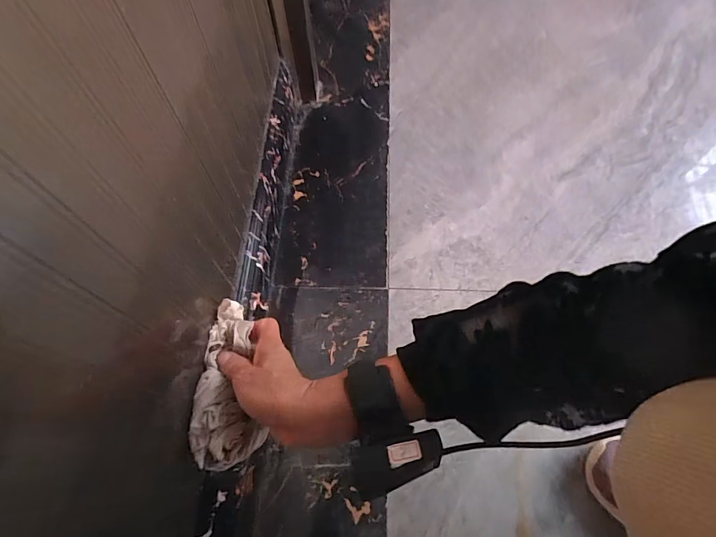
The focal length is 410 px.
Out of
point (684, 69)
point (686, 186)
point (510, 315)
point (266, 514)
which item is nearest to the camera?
point (510, 315)

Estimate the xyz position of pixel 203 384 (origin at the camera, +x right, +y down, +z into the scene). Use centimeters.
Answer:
(-13.3, 10.0, 35.4)

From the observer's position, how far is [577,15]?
0.813 metres

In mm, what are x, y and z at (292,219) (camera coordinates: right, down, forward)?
(-98, -74, 618)

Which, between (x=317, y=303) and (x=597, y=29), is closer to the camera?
(x=317, y=303)

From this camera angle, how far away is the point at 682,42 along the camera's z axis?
763mm

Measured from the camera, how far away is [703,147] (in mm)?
658

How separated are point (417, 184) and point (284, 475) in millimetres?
438

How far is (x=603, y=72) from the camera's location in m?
0.731

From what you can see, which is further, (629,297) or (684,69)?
(684,69)

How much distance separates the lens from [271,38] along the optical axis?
59.6 centimetres

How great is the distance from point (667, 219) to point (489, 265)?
28.2cm

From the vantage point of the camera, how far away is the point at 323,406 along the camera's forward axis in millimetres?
318

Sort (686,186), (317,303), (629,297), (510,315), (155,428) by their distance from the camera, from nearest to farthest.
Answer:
(629,297)
(510,315)
(155,428)
(317,303)
(686,186)

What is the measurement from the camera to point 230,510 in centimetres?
44.3

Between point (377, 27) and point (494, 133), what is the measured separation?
33.8 centimetres

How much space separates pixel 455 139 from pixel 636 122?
0.301 metres

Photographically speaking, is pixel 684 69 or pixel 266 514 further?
pixel 684 69

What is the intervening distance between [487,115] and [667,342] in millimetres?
546

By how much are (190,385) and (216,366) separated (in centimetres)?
2.7

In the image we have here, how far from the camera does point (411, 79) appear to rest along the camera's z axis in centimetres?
73.8

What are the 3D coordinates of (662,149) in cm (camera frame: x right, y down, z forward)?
(49.1, -19.2, 66.4)

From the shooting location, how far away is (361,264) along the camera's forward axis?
577 millimetres
